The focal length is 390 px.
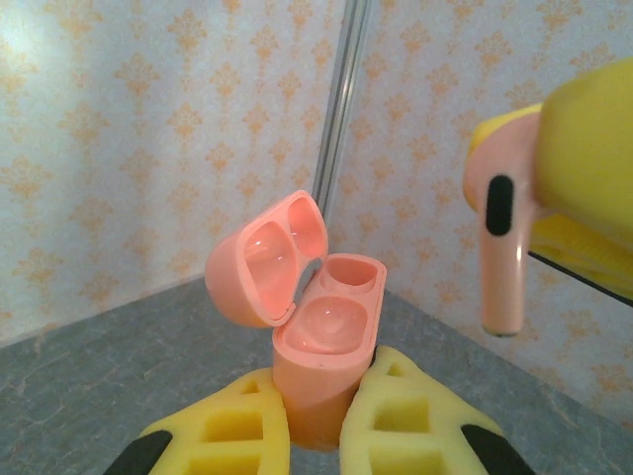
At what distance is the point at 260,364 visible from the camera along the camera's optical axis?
0.559 metres

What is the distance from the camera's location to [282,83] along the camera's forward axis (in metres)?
0.696

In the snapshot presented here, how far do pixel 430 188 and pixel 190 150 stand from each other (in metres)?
0.439

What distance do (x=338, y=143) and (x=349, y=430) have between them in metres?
0.806

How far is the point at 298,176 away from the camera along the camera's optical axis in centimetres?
83.8

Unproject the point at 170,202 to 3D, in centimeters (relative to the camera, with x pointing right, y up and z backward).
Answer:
(-22.8, 5.8, -62.8)

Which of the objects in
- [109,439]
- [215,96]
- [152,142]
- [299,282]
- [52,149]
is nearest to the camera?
[299,282]

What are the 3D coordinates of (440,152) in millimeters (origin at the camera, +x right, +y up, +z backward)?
(236, 156, -709)

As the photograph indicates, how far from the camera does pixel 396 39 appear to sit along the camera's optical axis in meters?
0.710

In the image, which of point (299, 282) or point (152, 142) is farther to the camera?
point (152, 142)

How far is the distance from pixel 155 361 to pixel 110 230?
203 millimetres

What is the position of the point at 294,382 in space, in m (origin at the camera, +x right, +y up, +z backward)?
(-0.003, -0.028, -0.076)

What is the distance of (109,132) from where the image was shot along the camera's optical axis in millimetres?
514

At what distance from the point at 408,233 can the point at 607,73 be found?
2.508 ft

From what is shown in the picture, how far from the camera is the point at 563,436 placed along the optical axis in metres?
0.535

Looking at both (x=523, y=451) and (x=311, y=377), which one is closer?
(x=311, y=377)

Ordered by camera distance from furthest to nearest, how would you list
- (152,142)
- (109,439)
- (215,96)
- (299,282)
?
(215,96) → (152,142) → (109,439) → (299,282)

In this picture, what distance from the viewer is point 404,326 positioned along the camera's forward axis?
70.0cm

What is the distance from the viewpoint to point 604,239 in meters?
0.068

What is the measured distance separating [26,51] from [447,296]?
2.448 feet

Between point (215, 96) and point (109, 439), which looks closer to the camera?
point (109, 439)

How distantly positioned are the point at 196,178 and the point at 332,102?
334mm

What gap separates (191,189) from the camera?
0.648m
